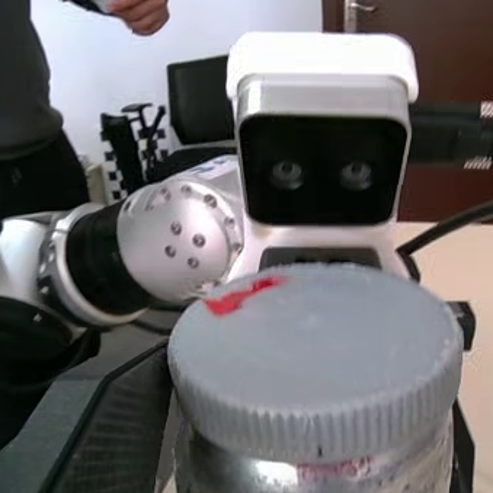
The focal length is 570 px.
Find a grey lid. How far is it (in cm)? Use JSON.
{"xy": [304, 362], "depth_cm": 8.2}
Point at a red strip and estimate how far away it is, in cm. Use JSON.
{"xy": [227, 304], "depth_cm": 9.9}
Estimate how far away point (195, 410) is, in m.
0.080
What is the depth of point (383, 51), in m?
0.139
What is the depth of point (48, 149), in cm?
93.9
